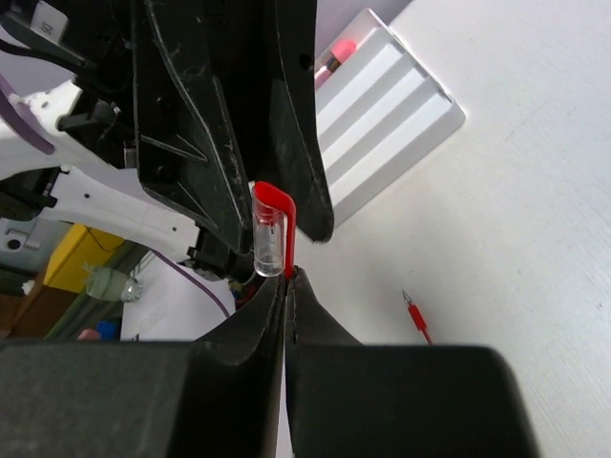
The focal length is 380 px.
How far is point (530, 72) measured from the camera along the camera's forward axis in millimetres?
442

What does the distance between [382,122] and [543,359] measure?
371mm

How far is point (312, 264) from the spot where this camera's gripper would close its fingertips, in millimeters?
437

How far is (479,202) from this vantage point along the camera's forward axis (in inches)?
16.84

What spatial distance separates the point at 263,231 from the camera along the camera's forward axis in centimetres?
11.4

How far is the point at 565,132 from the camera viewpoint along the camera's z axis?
388 mm

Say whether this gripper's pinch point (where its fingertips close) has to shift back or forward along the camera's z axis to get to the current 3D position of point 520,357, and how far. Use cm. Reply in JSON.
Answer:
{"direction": "forward", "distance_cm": 19.4}

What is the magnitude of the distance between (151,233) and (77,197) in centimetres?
10.1

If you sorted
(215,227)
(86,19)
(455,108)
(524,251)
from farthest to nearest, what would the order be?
(455,108) → (524,251) → (86,19) → (215,227)

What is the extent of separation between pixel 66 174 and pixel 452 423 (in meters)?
0.535

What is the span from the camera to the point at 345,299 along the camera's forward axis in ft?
1.688

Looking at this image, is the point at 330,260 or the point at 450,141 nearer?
the point at 450,141

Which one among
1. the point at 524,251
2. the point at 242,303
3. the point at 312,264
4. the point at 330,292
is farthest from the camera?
the point at 242,303

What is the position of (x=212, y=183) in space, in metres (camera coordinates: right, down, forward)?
(-0.036, -0.020, 0.144)

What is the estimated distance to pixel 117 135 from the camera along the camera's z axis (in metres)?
0.278

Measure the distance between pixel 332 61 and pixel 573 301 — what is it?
0.564m

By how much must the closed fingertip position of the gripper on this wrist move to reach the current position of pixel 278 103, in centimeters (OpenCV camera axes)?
(-0.5, -7.0, 0.3)

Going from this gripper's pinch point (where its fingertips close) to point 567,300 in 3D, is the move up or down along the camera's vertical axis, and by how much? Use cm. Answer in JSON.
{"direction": "down", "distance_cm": 4.2}

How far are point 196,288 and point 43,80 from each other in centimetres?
47.7

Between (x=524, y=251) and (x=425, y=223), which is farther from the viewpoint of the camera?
(x=425, y=223)

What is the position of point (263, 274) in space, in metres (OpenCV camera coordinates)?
(-0.015, 0.014, 0.132)

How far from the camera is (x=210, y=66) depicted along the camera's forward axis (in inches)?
5.52

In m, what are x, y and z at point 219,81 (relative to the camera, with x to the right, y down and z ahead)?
(-0.032, -0.057, 0.139)

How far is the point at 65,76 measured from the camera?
647 mm

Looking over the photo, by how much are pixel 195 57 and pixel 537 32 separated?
1.610 ft

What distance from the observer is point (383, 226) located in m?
0.514

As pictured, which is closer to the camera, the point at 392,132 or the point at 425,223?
the point at 425,223
